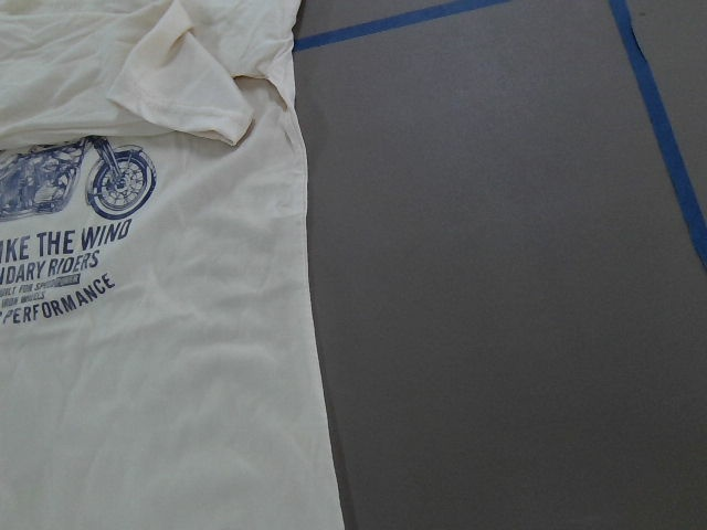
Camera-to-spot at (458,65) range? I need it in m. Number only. 0.331
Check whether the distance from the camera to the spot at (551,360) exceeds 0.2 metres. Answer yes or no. Yes.
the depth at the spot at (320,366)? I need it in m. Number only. 0.291
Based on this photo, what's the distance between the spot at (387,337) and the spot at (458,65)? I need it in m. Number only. 0.182
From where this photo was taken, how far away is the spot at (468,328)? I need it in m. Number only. 0.283
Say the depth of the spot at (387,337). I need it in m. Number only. 0.289
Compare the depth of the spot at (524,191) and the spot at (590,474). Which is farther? spot at (524,191)
